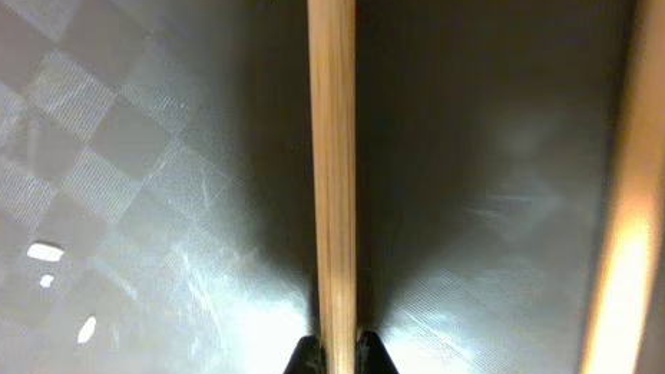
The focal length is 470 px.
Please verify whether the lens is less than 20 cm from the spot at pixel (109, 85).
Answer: Yes.
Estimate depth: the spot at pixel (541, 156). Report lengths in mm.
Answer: 83 mm.
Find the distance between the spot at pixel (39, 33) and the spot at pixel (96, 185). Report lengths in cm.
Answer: 2.9 cm.
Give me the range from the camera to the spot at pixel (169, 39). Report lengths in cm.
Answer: 8.1 cm.
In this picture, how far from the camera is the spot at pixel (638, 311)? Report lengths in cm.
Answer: 9.2 cm.
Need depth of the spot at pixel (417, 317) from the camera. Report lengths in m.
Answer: 0.097 m.
